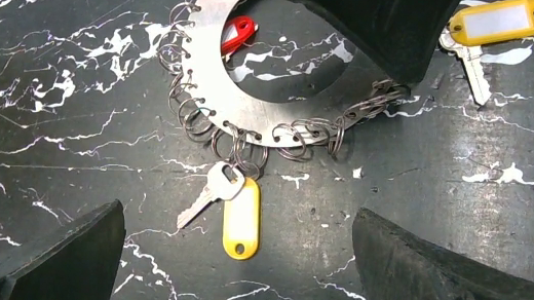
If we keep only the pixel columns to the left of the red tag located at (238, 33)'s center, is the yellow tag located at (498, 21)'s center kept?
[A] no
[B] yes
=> [A] no
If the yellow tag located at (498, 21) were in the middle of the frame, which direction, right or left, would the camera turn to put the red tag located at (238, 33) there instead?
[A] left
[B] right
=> [A] left
